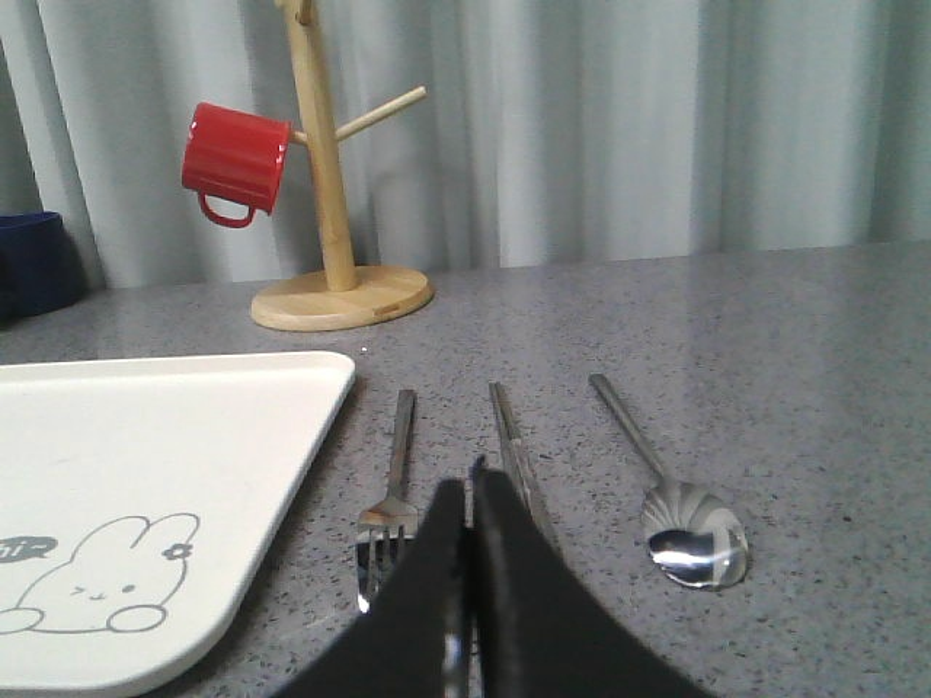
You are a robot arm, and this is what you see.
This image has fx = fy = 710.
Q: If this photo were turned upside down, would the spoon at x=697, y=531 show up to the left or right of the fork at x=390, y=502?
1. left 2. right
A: 1
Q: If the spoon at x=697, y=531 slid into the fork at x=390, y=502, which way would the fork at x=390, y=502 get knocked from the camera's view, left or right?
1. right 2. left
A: 2
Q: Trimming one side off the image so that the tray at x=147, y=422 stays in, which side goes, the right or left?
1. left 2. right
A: 2
